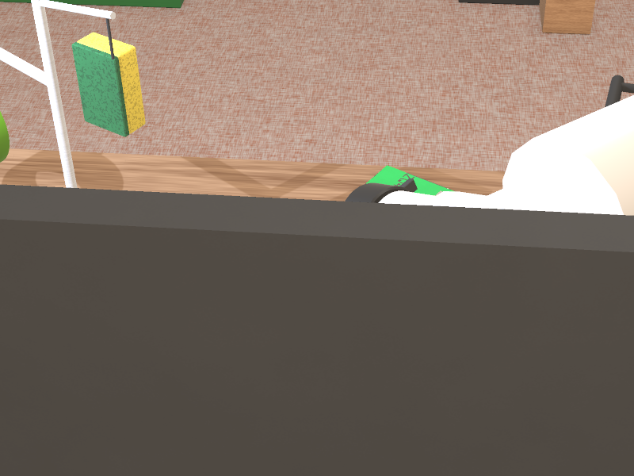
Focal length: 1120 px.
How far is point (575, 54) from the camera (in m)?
2.986
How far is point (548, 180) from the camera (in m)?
0.540
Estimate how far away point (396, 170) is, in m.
1.398
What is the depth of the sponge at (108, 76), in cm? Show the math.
True size ≈ 9.5 cm
Edges: (101, 35), (118, 134)
Size in the image = √((118 - 101)² + (134 - 35)²) = 100 px
Depth = focal length × true size / size in the image = 1120 × 9.5 / 100 = 106.4 cm
